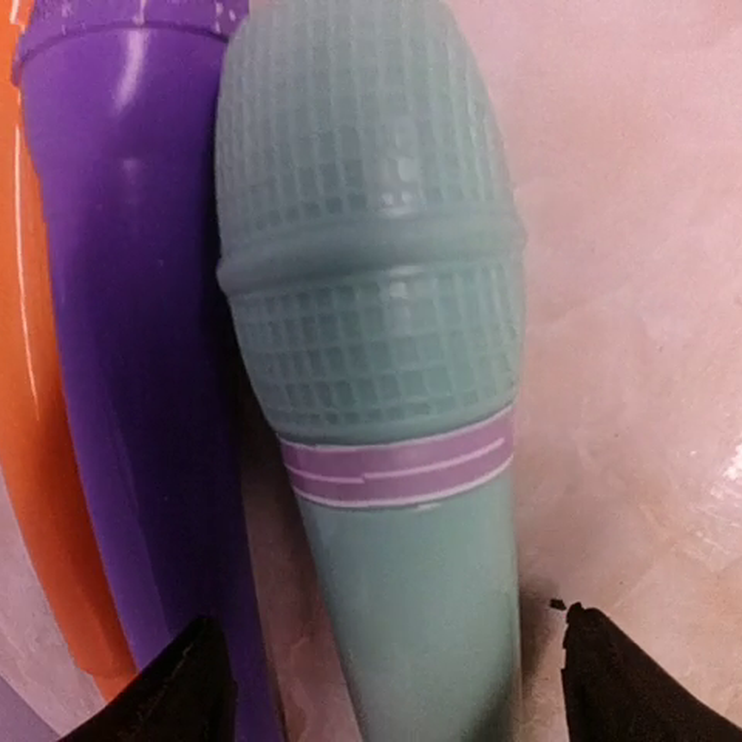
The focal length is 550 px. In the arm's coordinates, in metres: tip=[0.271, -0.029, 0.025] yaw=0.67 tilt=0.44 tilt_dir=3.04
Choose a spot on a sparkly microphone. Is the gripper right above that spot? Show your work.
Sparkly microphone: at (370, 269)
Spot straight below the gripper: (398, 642)
Gap right in the picture ≈ 0.005 m (measured parallel to the ground, though from here the point appears left of the landing spot)
Gap up in the picture ≈ 0.066 m
Picture right, in the arm's axes = (cos(yaw), sin(yaw)) = (cos(0.67), sin(0.67)) = (0.784, 0.621)
Picture up, in the arm's axes = (-sin(yaw), cos(yaw)) = (-0.621, 0.784)
Move = gap right × picture right + gap up × picture up = 0.005 × (0.784, 0.621) + 0.066 × (-0.621, 0.784) = (-0.037, 0.055) m
Target = tip + move = (0.271, -0.029) + (-0.037, 0.055) = (0.234, 0.026) m
Distance to move = √((-0.037)² + 0.055²) = 0.066 m
Lined up (within 0.02 m)? 0.066 ≥ 0.02, so no
